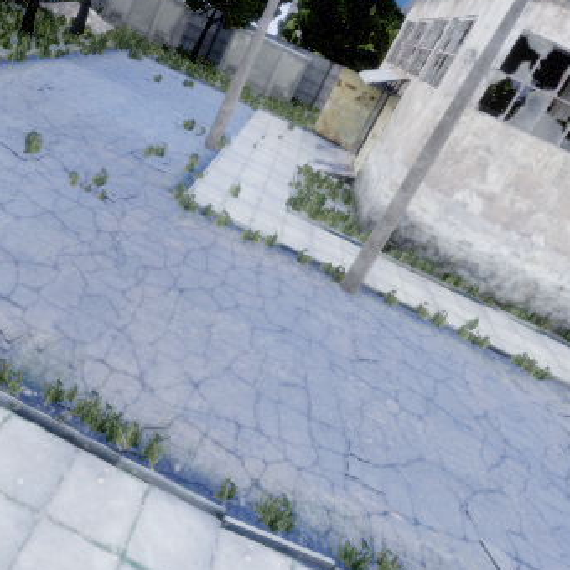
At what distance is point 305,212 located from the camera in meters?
18.7

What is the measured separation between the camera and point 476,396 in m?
13.5

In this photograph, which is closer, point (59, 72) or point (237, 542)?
point (237, 542)

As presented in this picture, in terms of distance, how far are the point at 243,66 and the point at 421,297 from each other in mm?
9905

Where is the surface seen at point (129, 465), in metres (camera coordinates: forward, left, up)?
(7.10, 2.01, -2.22)

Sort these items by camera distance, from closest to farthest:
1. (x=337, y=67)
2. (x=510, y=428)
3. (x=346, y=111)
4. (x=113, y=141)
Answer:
(x=510, y=428)
(x=113, y=141)
(x=346, y=111)
(x=337, y=67)

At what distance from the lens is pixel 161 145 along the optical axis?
17.9m

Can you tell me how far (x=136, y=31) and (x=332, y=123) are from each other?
15.0m

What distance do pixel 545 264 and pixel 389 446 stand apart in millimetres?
11409

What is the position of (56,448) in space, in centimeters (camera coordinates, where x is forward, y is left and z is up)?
(688, 291, -201)

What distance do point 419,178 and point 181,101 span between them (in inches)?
589

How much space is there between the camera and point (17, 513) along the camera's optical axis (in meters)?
6.04

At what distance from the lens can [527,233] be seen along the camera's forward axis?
60.8ft

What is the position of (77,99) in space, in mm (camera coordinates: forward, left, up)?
(17840, 7513, 6706)

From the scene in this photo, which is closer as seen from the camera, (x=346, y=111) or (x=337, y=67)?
(x=346, y=111)

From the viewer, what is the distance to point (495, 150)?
56.9 feet

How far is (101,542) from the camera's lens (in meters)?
6.32

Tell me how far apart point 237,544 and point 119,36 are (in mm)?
31321

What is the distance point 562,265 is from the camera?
1894 cm

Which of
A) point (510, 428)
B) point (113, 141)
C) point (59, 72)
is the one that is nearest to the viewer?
point (510, 428)

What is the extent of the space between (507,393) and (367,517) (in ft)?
23.1

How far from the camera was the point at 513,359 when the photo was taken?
52.9 feet

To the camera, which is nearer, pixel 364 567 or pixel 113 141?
pixel 364 567
